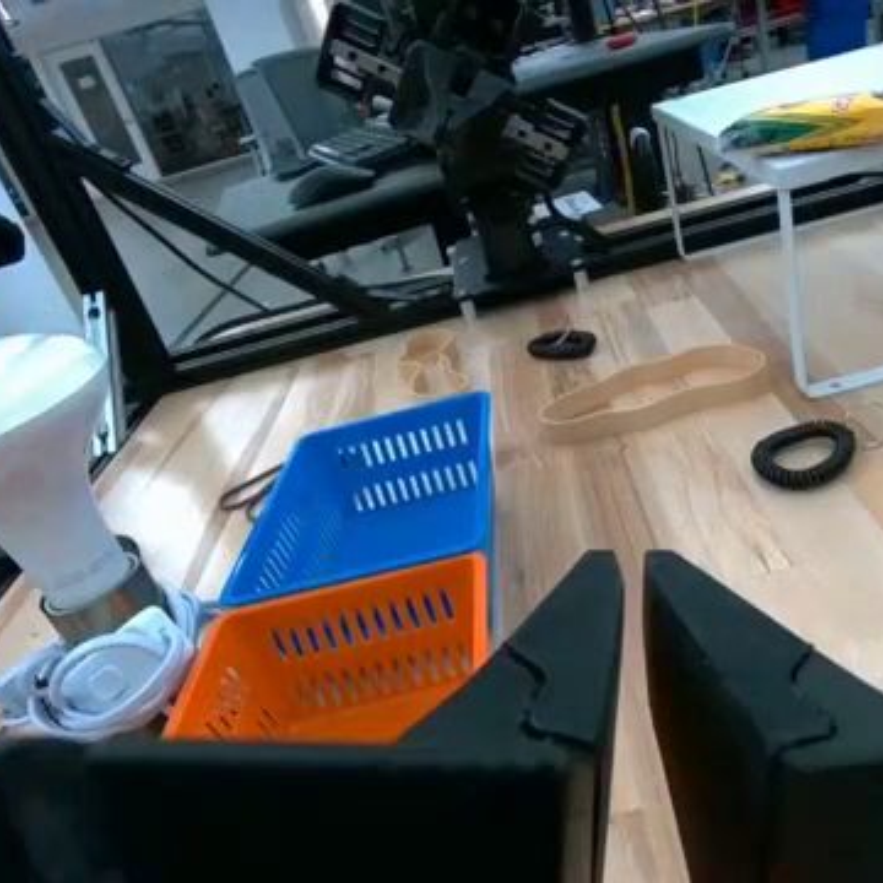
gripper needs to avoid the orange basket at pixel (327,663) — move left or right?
Right
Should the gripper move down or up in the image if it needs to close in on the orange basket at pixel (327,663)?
Down
